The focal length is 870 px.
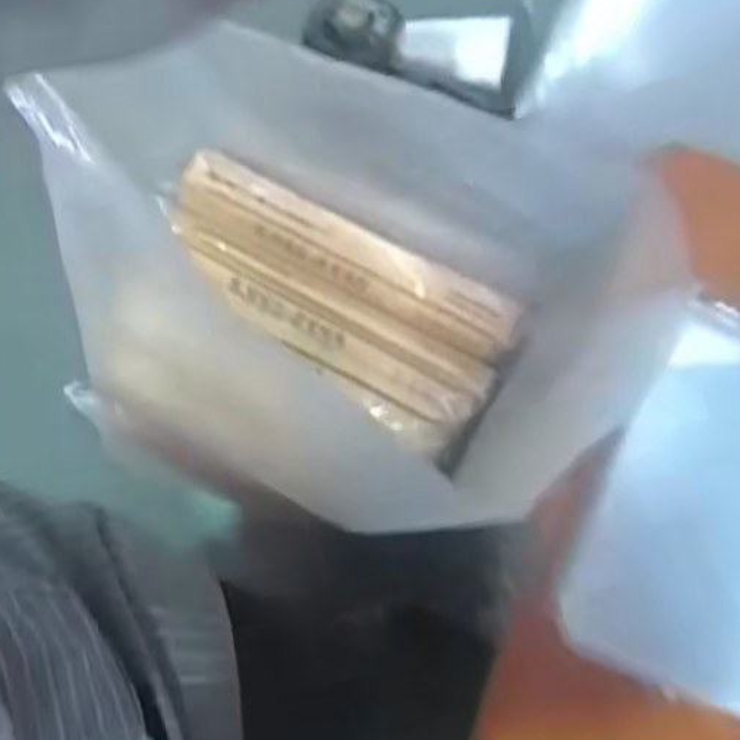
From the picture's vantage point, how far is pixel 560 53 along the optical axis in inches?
32.18

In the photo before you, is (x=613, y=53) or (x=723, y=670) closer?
(x=723, y=670)

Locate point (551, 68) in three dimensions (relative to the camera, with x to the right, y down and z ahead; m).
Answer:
(0.154, -0.267, 0.815)

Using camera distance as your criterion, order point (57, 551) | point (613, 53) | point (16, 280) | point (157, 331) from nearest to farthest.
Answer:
1. point (57, 551)
2. point (157, 331)
3. point (613, 53)
4. point (16, 280)

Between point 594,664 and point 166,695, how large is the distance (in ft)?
0.709

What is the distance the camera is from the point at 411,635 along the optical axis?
62.9 cm

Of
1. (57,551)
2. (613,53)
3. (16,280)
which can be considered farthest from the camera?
(16,280)

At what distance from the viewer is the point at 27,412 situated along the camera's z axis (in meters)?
0.913

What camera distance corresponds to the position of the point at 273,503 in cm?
61.9

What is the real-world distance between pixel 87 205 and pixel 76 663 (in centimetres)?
27.3

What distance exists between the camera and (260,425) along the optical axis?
1.890 feet

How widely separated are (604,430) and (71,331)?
653mm

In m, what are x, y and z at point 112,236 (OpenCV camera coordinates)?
(-0.163, -0.083, 0.527)

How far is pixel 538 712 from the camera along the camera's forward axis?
45.4 cm

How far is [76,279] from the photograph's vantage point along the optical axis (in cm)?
53.7

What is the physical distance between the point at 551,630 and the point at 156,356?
290mm

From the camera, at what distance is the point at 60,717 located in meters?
0.353

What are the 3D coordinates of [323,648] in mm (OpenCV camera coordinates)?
(-37, 202, 625)

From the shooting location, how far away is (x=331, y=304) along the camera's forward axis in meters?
0.563

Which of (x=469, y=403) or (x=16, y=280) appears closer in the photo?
(x=469, y=403)

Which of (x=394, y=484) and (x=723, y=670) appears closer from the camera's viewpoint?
(x=723, y=670)

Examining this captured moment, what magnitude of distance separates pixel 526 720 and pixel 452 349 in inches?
8.80

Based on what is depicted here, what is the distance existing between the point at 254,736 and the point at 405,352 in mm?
290
